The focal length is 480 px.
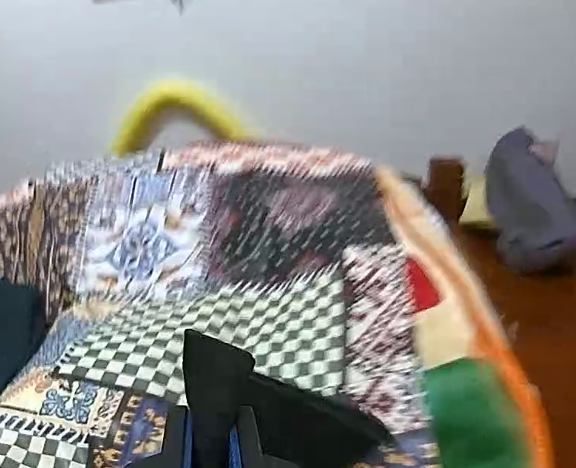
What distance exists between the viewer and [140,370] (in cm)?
41.2

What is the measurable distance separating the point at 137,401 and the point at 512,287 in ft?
4.05

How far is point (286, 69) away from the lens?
4.644ft

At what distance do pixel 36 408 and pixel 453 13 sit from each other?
4.837 ft

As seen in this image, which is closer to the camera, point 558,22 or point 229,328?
point 229,328

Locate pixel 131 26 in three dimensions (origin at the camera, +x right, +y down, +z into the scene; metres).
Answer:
(-0.447, -0.653, 1.317)

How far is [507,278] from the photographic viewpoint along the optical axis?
1.35m

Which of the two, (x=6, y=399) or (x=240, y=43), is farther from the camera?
(x=240, y=43)

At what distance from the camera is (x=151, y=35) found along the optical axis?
1337 mm

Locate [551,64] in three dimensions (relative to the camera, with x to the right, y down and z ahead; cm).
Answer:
(91.0, -59.7, 137.6)

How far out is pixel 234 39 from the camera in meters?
1.36

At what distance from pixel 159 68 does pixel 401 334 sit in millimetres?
1237

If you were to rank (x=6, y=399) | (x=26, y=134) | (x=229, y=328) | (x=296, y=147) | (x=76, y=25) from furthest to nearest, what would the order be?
(x=26, y=134), (x=76, y=25), (x=296, y=147), (x=229, y=328), (x=6, y=399)

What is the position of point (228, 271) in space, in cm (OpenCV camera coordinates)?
(-7.6, 4.7, 60.3)

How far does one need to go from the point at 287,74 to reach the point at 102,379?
3.992 ft

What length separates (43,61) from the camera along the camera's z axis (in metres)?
1.35

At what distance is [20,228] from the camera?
0.69 meters

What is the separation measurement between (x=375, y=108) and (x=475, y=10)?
47.6 centimetres

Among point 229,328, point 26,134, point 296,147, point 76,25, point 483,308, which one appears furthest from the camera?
point 26,134

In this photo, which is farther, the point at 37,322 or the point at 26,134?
the point at 26,134

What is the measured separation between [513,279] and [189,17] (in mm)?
1236

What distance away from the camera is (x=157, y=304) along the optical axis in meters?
0.57

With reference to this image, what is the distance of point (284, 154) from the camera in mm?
808
